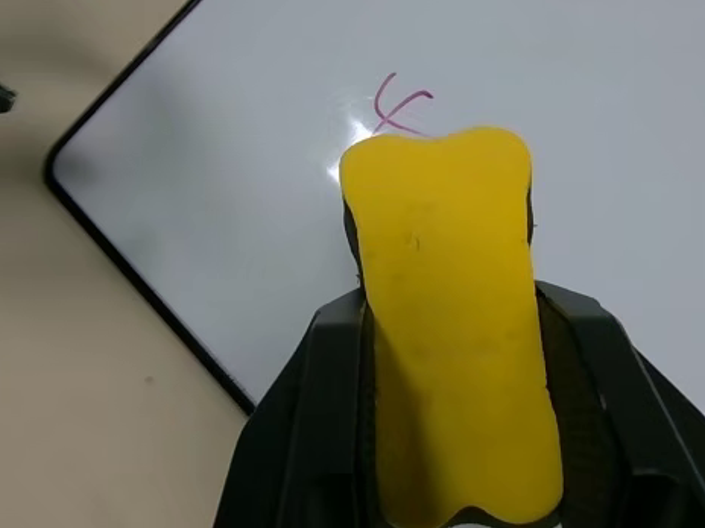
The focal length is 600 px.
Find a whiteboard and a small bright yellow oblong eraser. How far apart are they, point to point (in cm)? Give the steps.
Whiteboard: at (579, 50), depth ≈ 18.8 cm
Small bright yellow oblong eraser: at (438, 205), depth ≈ 9.9 cm
Offset across the image ≈ 7.6 cm
Depth offset = 18.8 - 9.9 = 8.9 cm
Total distance = sqrt(offset across the image^2 + depth offset^2) = sqrt(7.6^2 + 8.9^2) = 11.7 cm
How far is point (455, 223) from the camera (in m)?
0.097
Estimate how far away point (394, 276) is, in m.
0.092
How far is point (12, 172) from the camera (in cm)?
22.0
